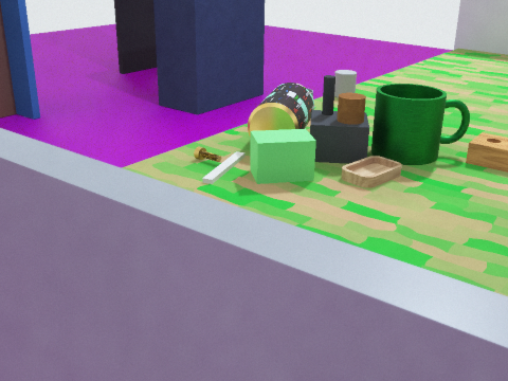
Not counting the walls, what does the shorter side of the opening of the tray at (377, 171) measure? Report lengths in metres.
0.036

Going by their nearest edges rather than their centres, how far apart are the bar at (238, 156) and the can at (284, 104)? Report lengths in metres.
0.021

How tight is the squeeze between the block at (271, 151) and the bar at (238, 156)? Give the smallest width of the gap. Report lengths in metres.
0.022

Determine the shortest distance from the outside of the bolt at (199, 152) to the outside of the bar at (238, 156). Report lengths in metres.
0.005

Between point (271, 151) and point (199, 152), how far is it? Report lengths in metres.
0.112

